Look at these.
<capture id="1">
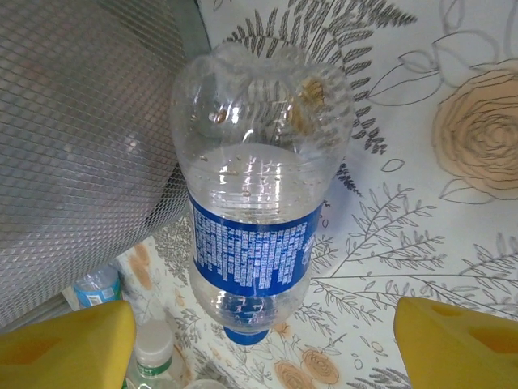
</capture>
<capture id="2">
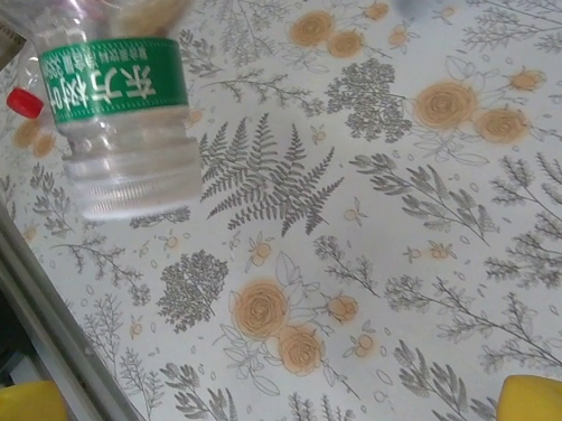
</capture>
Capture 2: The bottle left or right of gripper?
left
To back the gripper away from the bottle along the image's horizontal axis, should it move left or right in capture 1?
right
